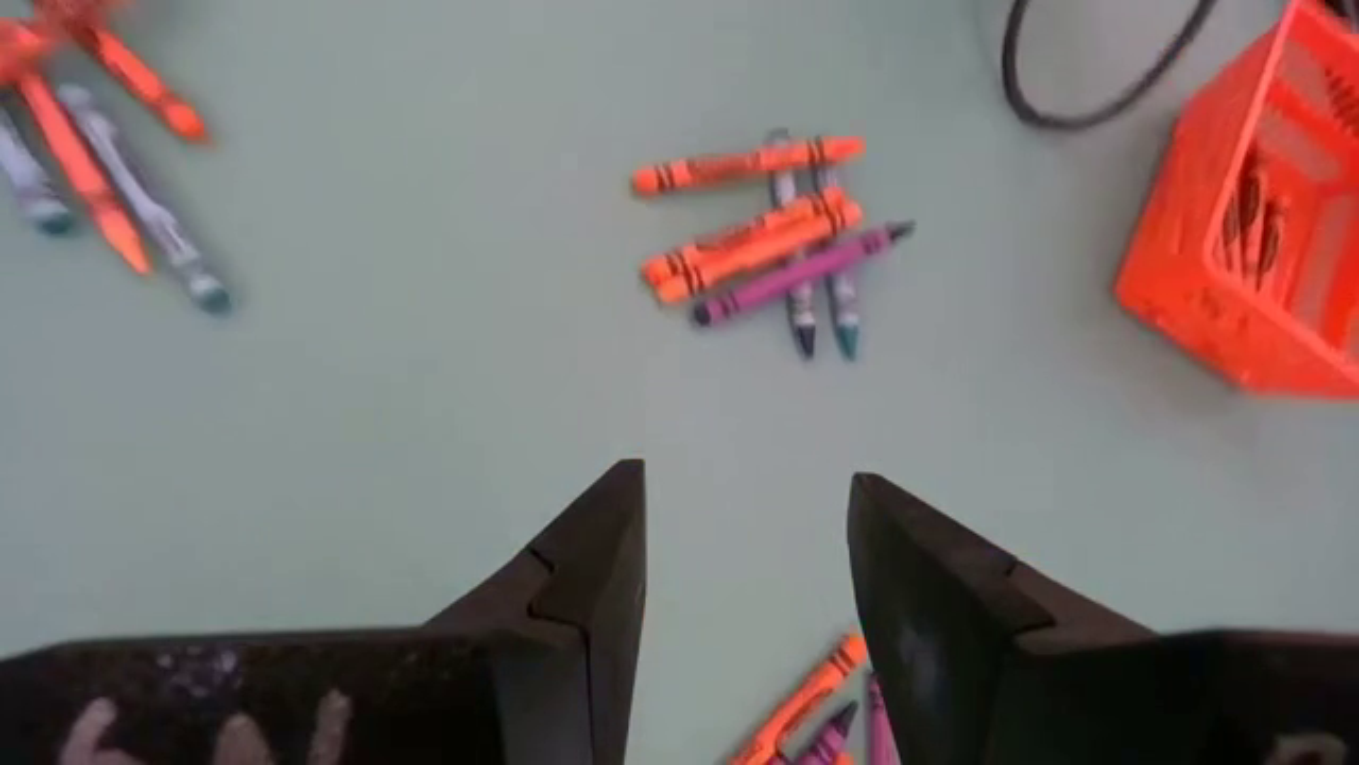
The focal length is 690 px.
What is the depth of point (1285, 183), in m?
0.358
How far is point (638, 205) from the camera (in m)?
0.264
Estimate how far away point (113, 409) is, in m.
0.207
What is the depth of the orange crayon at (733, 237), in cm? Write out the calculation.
Actual size ≈ 8.5 cm
Opposite edges: (643, 275), (841, 193)
Size in the image = √((841 - 643)² + (275 - 193)²) = 214 px
Depth = focal length · actual size / size in the image = 690 · 8.5 / 214 = 27.4 cm
